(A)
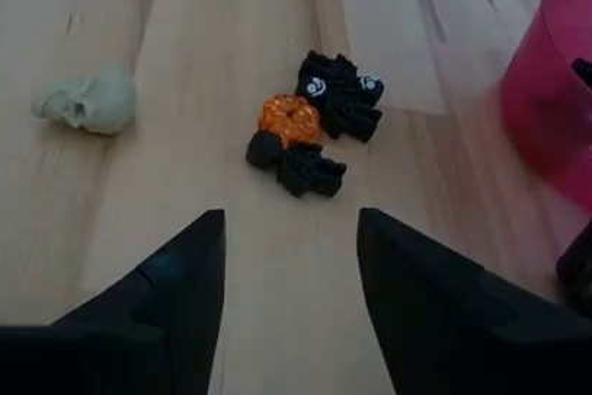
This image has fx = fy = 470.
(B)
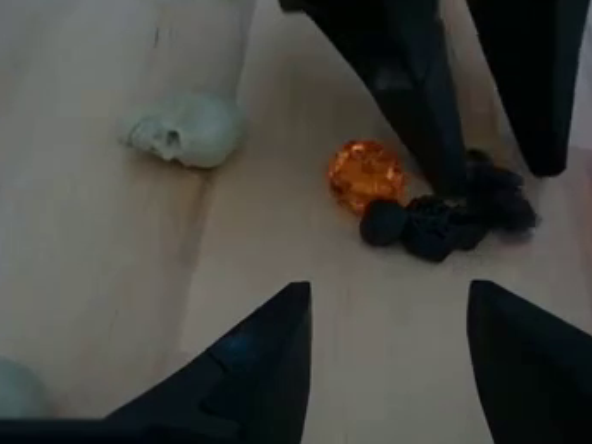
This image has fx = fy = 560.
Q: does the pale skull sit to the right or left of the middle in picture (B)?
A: Left.
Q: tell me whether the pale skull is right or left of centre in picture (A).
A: Left.
